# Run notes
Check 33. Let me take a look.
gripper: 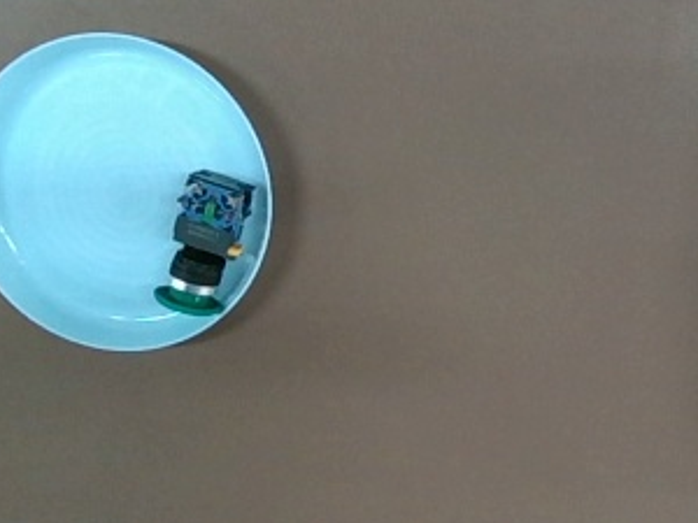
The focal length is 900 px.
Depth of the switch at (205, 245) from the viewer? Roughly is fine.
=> 51 centimetres
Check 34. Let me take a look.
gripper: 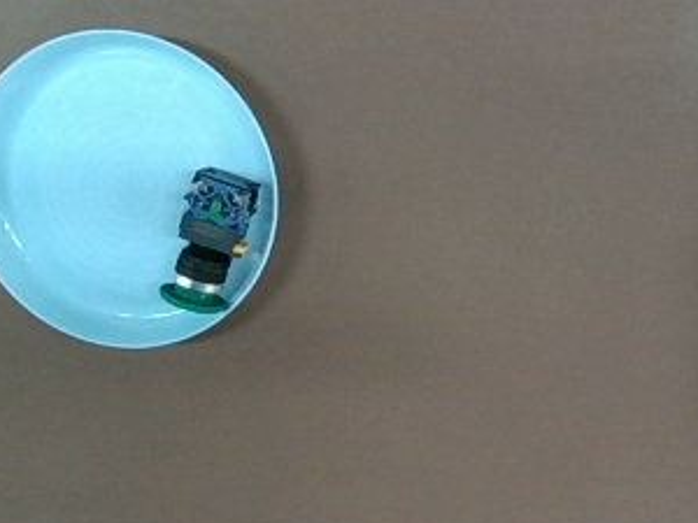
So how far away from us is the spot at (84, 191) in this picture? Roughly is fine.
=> 55 centimetres
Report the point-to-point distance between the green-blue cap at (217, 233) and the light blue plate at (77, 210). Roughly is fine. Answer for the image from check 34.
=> 10 centimetres
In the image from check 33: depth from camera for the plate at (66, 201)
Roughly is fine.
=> 55 centimetres
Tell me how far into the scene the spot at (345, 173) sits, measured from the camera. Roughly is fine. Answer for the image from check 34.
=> 52 centimetres
